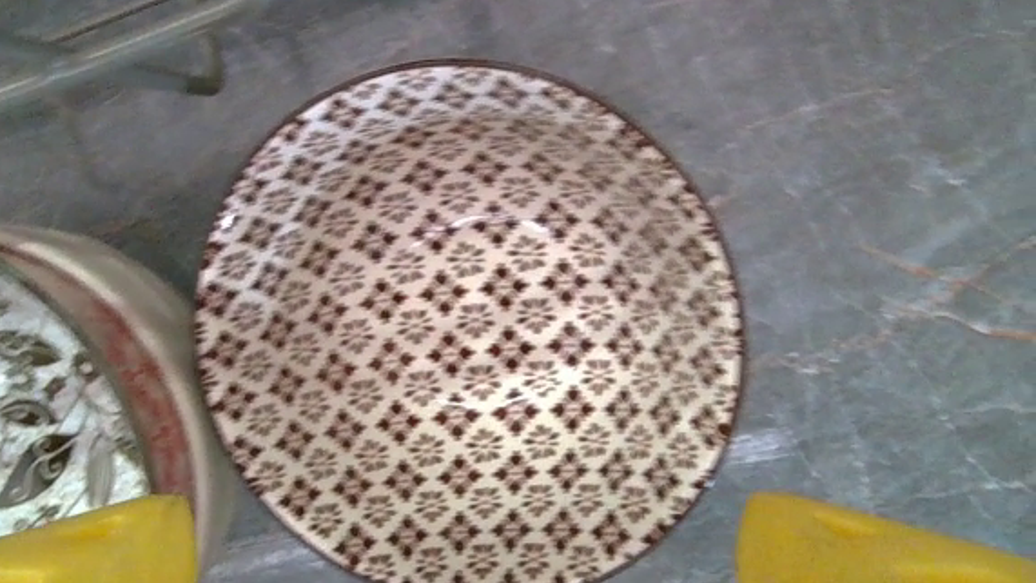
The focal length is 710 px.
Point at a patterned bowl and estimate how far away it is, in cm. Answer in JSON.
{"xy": [469, 316], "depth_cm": 19.9}
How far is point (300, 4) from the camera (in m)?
0.20
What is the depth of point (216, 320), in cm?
16.0
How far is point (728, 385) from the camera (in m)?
0.14
